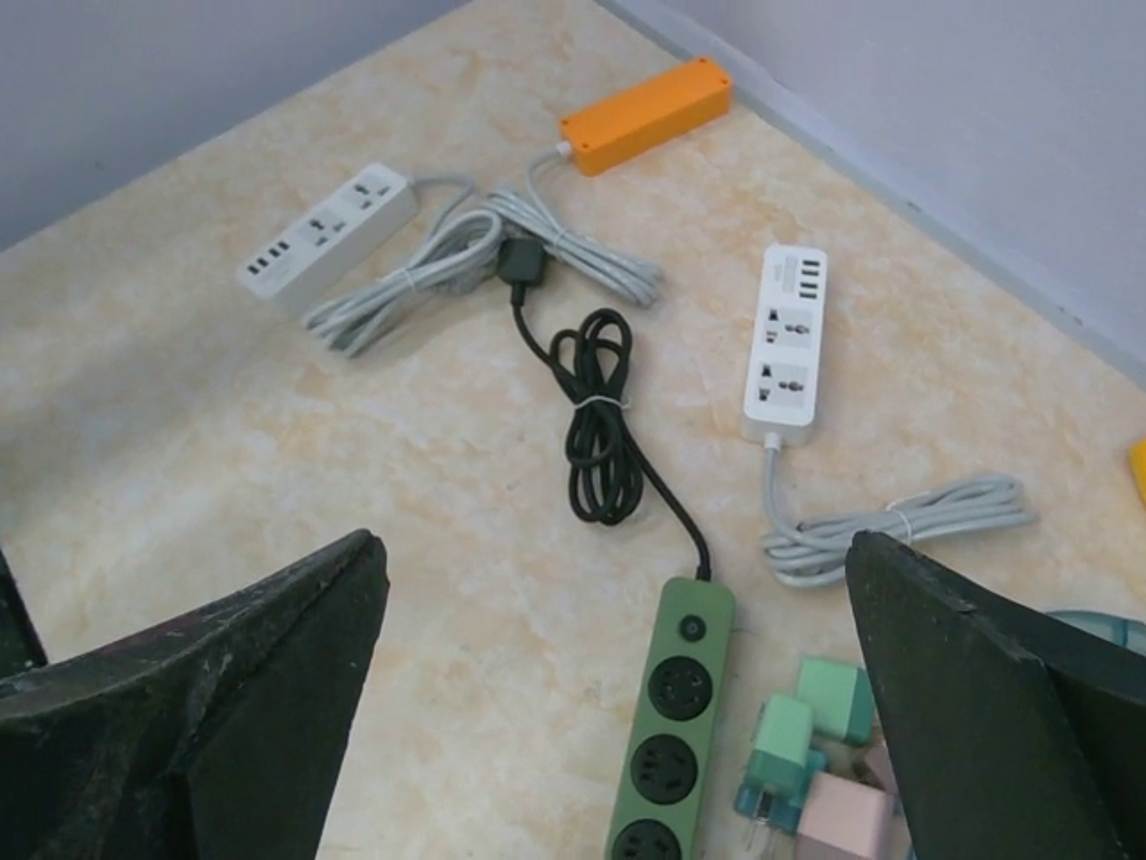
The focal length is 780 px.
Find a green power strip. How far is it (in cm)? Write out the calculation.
Location: (656, 814)
Edge pixels: (635, 716), (712, 729)
Span in the image = sqrt((712 - 635)^2 + (729 - 716)^2) = 78 px
True span: about 4.5 cm
Distance = focal length * true span / span in the image = 780 * 4.5 / 78 = 45.0 cm
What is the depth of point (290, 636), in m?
0.105
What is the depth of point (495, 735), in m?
0.471
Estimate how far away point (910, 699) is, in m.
0.117
